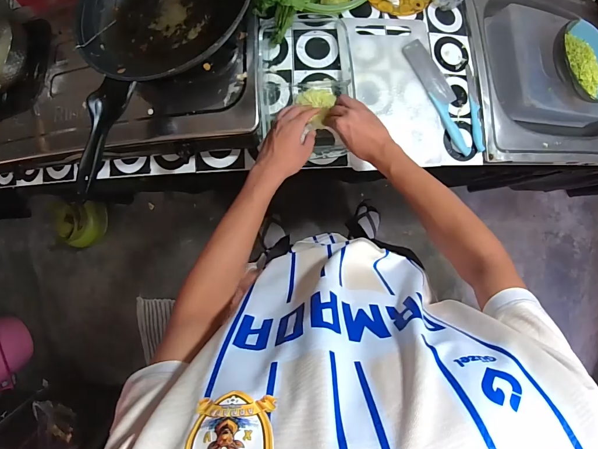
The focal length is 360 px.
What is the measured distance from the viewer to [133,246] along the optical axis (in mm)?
1601

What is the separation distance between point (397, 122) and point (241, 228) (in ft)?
1.307

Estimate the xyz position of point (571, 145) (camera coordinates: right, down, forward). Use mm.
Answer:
(697, -188, 704)

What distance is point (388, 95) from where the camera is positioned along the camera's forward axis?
2.236 feet

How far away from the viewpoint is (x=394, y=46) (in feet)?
2.194

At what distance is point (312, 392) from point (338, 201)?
1315 mm

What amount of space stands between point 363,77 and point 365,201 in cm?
88.0

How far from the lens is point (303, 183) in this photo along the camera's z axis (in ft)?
5.052

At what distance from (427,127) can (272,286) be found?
478 millimetres

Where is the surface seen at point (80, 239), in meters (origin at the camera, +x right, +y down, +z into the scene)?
(-0.938, 0.082, 1.332)

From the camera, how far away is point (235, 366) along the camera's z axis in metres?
0.284

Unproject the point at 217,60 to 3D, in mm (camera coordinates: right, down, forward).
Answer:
(-140, -275, 551)

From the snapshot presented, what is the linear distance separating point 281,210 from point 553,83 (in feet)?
3.738

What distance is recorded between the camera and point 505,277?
0.378 meters

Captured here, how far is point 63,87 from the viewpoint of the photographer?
30.78 inches

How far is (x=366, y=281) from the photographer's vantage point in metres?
0.422

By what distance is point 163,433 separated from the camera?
217 millimetres
